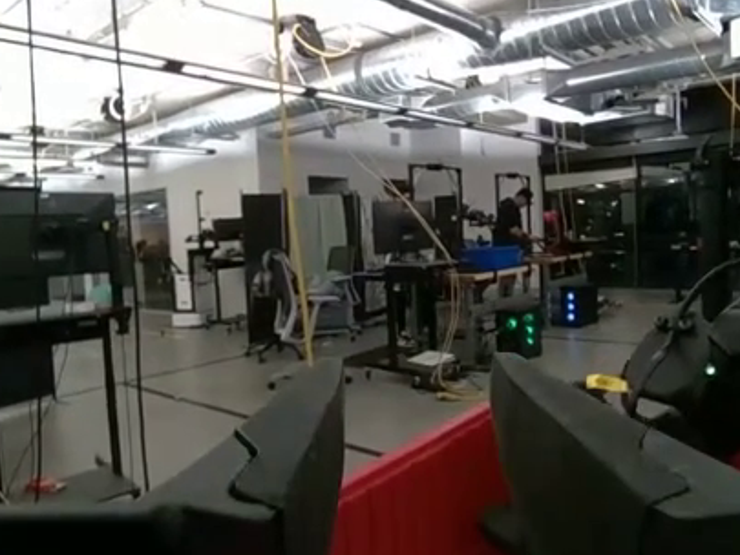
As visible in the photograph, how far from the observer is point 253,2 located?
166.79 inches

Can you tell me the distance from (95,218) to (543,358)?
3.688m

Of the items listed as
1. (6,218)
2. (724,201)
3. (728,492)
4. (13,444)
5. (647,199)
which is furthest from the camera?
(647,199)

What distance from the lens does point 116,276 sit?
2523 mm

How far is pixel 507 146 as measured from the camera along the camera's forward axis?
20.637ft

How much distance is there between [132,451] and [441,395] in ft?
6.899

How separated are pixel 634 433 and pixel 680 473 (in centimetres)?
1.0

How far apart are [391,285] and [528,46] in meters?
2.146

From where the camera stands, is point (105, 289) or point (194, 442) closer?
point (105, 289)

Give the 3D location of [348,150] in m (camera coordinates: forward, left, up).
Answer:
(6.283, 0.236, 1.352)

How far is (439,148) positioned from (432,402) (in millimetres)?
3141

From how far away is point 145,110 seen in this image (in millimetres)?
5845

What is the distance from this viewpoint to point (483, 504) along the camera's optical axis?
0.662 metres

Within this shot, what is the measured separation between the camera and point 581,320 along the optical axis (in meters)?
6.088

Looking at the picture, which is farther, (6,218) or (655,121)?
(655,121)

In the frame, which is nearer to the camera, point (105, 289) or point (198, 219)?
point (105, 289)

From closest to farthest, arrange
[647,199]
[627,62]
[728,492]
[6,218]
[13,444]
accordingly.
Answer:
[728,492] → [6,218] → [13,444] → [627,62] → [647,199]

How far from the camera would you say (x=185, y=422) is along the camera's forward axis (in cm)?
380.6

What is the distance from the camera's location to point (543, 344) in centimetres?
546.9

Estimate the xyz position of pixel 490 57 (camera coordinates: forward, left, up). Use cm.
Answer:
(474.8, -96.9, 177.3)

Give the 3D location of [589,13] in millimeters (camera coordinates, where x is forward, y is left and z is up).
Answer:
(4098, -1524, 1837)

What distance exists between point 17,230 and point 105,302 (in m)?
0.459

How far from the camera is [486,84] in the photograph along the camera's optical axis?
559.9cm
